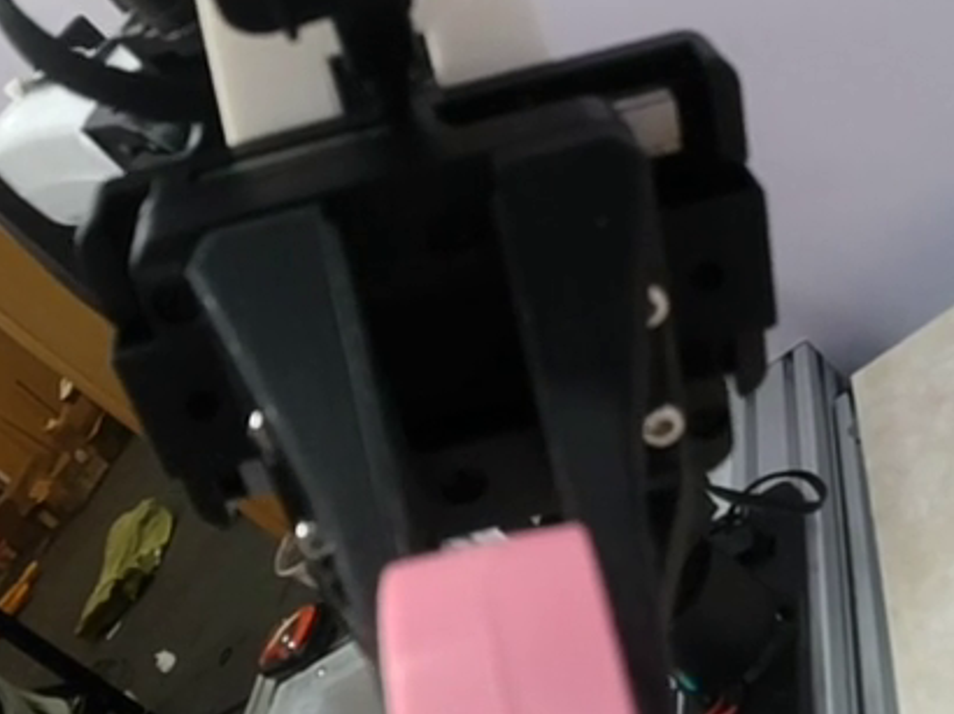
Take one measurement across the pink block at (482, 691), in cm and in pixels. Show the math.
Physical size ≈ 1.7 cm
Endpoints: (384, 704), (627, 673)
Size in pixels = √((627 - 384)² + (704 - 673)²) = 245 px
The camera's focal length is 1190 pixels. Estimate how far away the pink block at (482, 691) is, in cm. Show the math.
Distance = focal length × physical size / size in pixels = 1190 × 1.7 / 245 = 8.3 cm
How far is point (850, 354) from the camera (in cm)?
70.6
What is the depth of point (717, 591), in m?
0.521
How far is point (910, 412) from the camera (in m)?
0.585
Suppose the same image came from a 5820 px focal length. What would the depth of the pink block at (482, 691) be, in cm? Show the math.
Distance = focal length × physical size / size in pixels = 5820 × 1.7 / 245 = 40.4 cm
